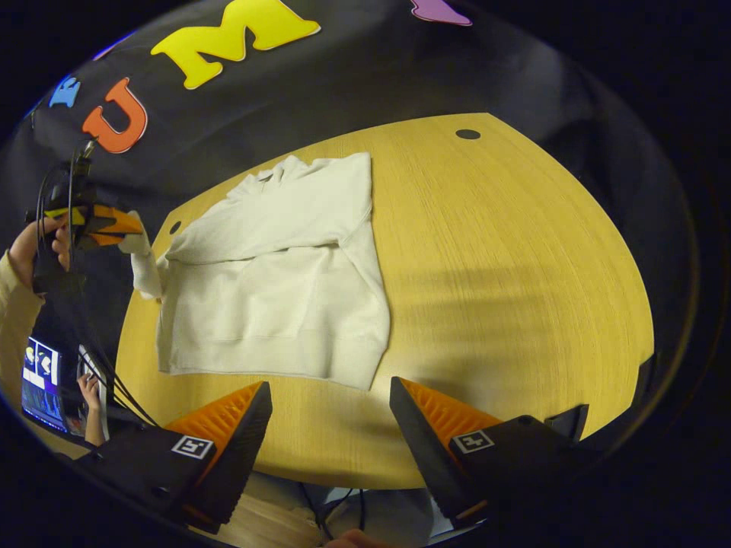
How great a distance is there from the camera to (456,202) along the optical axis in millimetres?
322

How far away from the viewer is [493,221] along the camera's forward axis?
0.952ft

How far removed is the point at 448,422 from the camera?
88 mm

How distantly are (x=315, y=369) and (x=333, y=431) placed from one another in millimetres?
85

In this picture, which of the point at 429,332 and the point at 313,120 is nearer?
the point at 429,332

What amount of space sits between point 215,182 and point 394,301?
0.734 m

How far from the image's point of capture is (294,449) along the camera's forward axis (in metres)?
0.205

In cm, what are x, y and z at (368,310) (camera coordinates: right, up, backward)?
(0.4, -4.7, -27.1)

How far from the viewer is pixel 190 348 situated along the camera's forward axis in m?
0.307

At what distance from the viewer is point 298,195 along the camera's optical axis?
1.379 feet

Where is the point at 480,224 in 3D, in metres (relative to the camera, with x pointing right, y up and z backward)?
(0.153, 0.074, -0.293)

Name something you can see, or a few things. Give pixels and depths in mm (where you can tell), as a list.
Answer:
- garment (275, 297): 311 mm
- table (511, 266): 252 mm
- cuff (139, 247): 257 mm
- lit screen (40, 377)

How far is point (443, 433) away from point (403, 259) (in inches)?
9.42

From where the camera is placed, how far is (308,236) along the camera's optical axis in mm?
332

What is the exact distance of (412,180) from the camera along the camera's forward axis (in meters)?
0.370

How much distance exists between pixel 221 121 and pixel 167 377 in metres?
0.704

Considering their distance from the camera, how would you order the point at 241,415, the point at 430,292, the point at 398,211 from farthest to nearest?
the point at 398,211
the point at 430,292
the point at 241,415
